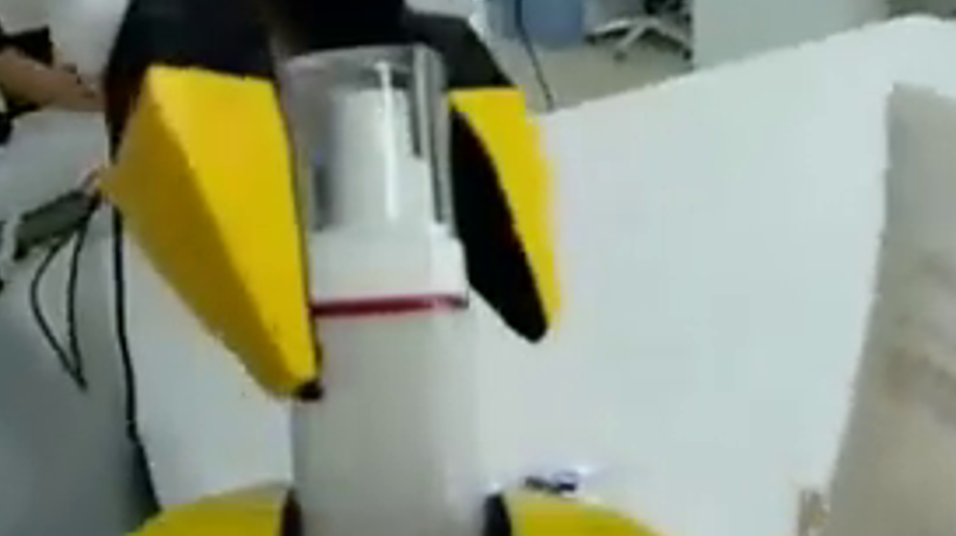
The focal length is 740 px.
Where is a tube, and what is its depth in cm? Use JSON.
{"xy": [393, 485], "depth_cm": 9.7}
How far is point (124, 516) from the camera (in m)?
0.274
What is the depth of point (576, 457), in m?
0.277
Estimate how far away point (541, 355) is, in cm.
34.2
